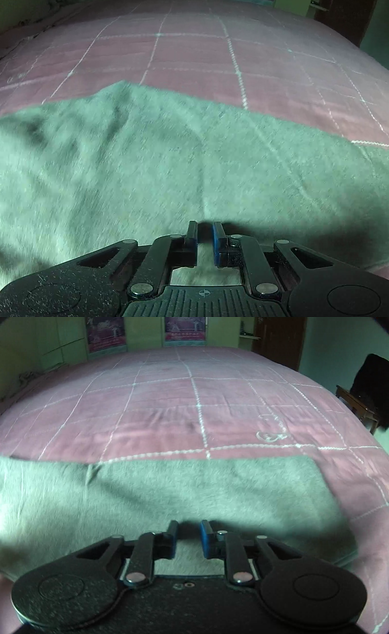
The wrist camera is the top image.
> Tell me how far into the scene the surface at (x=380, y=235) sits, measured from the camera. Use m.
0.150 meters
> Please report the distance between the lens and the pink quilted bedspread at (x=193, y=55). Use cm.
37.0 centimeters
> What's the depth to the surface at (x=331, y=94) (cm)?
33.7 centimeters
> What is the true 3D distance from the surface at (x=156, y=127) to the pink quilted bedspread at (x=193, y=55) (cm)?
22.2 centimeters
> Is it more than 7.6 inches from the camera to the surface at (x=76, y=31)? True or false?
true
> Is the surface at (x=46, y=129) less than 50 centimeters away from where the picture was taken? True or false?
true
